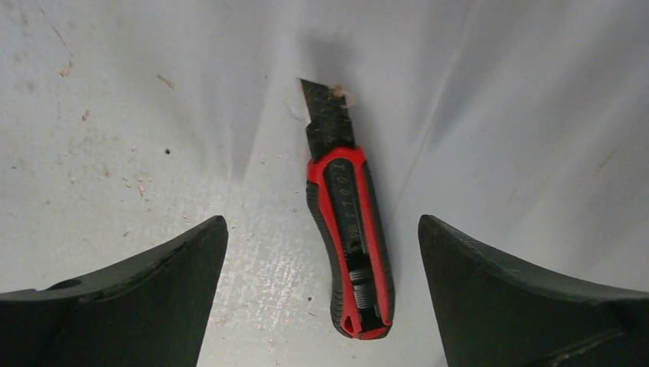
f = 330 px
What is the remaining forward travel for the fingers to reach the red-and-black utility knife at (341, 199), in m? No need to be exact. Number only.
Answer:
0.01
